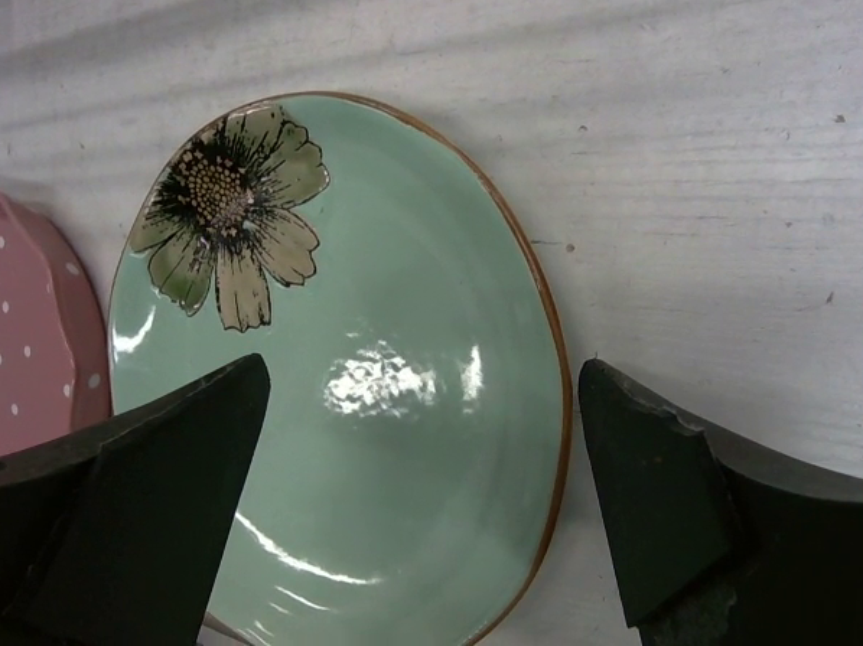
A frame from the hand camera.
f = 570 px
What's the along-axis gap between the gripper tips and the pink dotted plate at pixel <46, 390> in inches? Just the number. 2.5
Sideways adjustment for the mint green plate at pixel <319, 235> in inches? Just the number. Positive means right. -1.5
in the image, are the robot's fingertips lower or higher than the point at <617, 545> higher
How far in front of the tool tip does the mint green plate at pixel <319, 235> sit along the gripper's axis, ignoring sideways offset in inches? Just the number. 2.6
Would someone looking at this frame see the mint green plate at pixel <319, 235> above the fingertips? yes
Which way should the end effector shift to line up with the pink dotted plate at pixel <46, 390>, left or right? left
